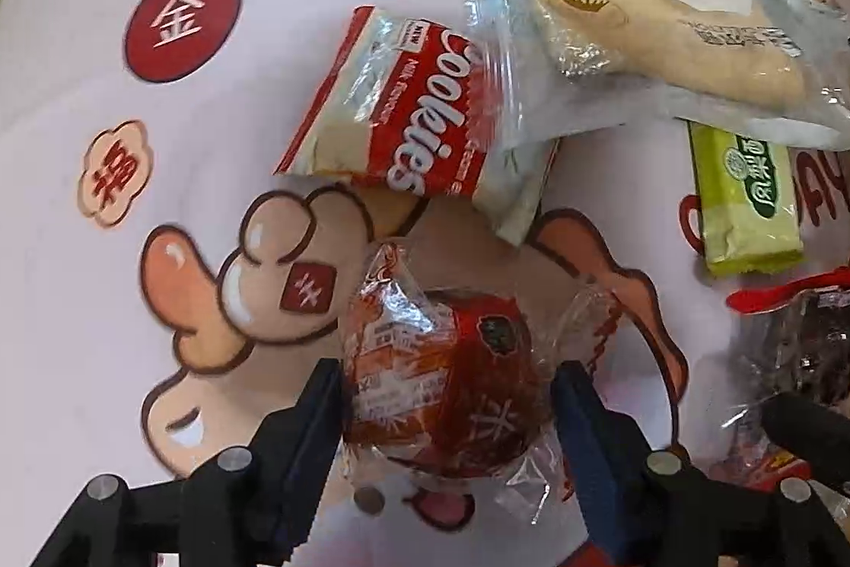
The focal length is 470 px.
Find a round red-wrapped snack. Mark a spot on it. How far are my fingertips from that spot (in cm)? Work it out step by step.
Where the fingertips would meet: at (441, 374), depth ≈ 13.1 cm
Round red-wrapped snack: at (439, 367), depth ≈ 9.1 cm
Ahead = object depth - fingertip depth = 9.1 - 13.1 = -4.0 cm
Right of the fingertips ≈ 0.0 cm
Down from the fingertips ≈ -1.2 cm
Total distance = sqrt(ahead^2 + right^2 + down^2) = sqrt((-4.0)^2 + 0.0^2 + (-1.2)^2) = 4.2 cm
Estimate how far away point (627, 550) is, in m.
0.061
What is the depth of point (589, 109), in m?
0.112
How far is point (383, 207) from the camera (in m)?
0.138
